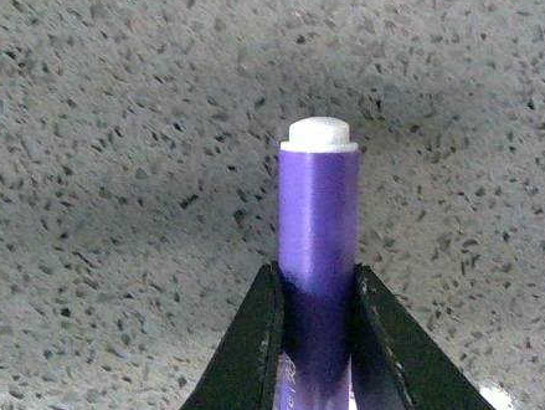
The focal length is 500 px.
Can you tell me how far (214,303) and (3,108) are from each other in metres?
0.058

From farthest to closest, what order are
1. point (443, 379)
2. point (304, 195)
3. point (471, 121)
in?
point (471, 121)
point (304, 195)
point (443, 379)

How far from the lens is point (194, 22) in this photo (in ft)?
0.330

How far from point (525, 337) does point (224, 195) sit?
0.265 ft

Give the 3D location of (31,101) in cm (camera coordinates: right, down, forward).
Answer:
(-4.8, -2.1, 9.7)

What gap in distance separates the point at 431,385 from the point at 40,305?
0.253ft

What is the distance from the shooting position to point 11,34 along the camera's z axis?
95mm

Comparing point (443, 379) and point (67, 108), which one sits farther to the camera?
point (67, 108)

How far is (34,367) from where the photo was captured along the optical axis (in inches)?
4.04

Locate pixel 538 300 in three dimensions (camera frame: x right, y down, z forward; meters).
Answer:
(0.064, 0.023, 0.121)

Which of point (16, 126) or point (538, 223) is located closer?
point (16, 126)

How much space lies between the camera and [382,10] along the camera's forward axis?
0.107 meters

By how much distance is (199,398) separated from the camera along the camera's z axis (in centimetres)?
6.5

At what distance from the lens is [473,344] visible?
119 millimetres

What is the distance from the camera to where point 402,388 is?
0.067 meters

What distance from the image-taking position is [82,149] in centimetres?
10.0

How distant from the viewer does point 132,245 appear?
0.103m

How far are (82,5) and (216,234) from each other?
54mm

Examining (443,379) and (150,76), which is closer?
(443,379)

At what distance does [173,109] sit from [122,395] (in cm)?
6.1

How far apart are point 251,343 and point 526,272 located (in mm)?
78

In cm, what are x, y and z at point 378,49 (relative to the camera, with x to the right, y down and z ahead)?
(2.3, -3.4, 10.7)

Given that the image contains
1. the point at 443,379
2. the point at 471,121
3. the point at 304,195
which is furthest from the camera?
the point at 471,121
